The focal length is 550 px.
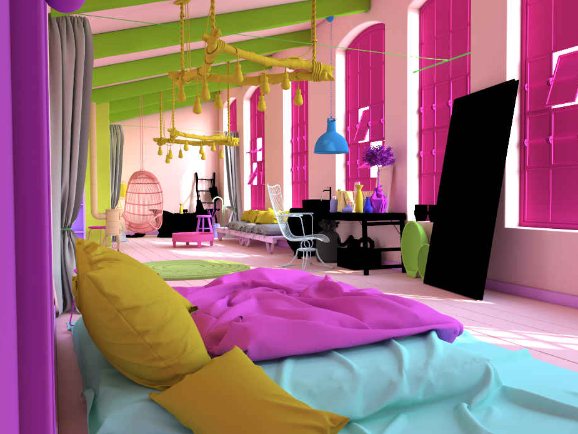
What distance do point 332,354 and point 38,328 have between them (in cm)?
252

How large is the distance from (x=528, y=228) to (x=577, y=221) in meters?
0.46

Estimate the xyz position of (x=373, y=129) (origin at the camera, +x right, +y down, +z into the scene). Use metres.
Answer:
(1.33, -1.38, 8.73)

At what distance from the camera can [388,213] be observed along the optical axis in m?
7.47

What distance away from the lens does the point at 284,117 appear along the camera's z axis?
455 inches

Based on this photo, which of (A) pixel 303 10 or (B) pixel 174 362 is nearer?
(B) pixel 174 362

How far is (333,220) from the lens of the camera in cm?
884

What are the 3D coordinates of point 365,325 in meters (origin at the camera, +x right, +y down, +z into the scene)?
(0.42, 0.59, 3.05)

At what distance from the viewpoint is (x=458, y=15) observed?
691 centimetres

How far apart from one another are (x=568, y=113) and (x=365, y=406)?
4212mm

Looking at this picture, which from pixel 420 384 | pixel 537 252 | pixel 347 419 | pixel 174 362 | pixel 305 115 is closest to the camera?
pixel 347 419

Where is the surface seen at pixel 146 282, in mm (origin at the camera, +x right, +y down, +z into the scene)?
(-619, 286, 2395)

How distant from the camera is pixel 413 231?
7.28 m

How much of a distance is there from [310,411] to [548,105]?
465cm

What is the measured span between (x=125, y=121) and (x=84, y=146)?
33.5ft

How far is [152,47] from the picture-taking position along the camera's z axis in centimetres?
715

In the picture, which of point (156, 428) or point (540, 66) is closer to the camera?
point (156, 428)

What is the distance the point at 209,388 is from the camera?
219 cm

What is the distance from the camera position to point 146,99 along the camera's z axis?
13.0 metres

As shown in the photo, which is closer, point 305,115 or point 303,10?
point 303,10

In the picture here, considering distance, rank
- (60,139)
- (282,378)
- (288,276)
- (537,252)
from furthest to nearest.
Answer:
(537,252) > (60,139) > (288,276) > (282,378)

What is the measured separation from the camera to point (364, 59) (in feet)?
29.4

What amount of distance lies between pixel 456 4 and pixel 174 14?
11.5ft
